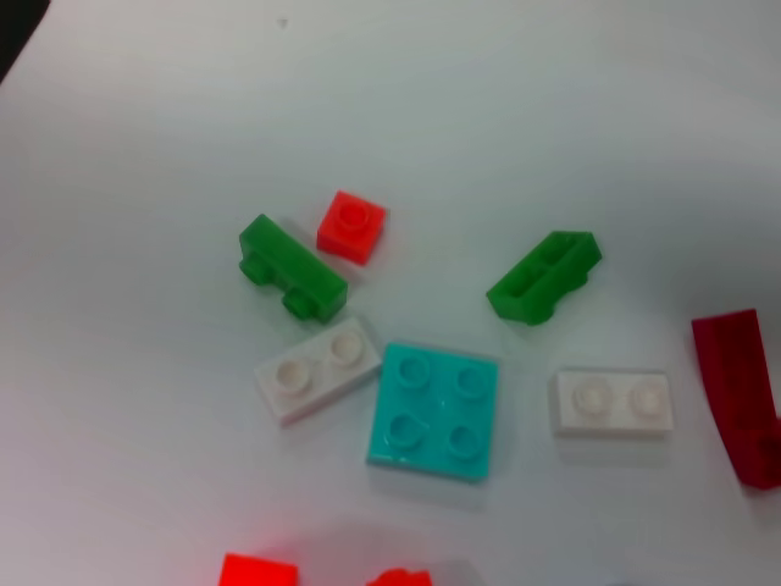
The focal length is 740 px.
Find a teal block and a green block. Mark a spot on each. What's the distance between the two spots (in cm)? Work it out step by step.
Teal block: at (437, 396), depth ≈ 20.0 cm
Green block: at (275, 259), depth ≈ 20.3 cm
Difference in the image plane ≈ 5.8 cm
Depth difference = 20.3 - 20.0 = 0.3 cm
Straight-line distance = √(difference in the image plane² + depth difference²) = √(5.8² + 0.3²) = 5.8 cm
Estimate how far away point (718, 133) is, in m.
0.25
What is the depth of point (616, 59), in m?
0.26
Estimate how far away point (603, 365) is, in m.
0.22
